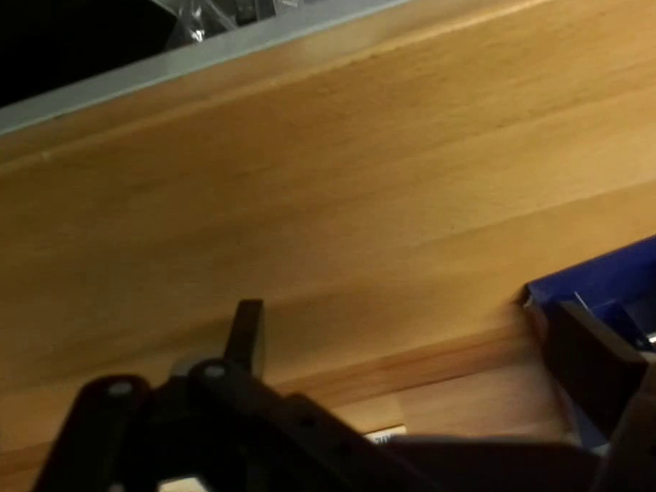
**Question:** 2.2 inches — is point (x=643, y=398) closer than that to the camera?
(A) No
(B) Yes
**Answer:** A

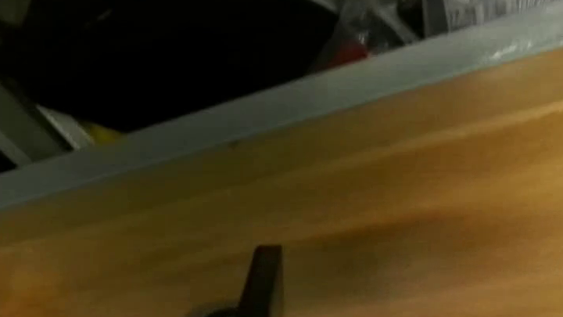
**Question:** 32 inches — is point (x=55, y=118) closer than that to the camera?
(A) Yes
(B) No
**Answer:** A

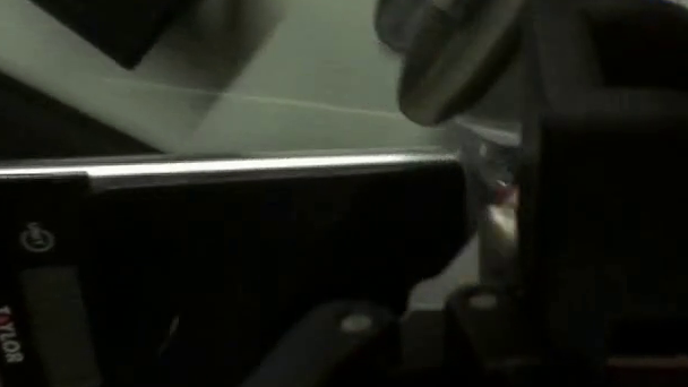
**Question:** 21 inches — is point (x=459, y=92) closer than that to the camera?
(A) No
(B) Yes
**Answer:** B

